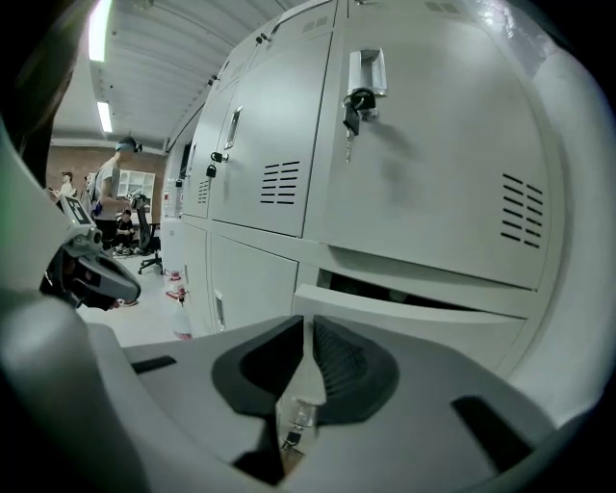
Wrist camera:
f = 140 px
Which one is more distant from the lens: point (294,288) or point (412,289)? Point (294,288).
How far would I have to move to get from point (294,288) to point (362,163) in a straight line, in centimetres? About 17.8 cm.
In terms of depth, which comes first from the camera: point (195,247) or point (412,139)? Point (412,139).
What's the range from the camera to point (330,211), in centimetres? About 15.3 cm.
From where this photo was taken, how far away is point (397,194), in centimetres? About 11.9 cm.
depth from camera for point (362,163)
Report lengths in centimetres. About 13.0 cm.
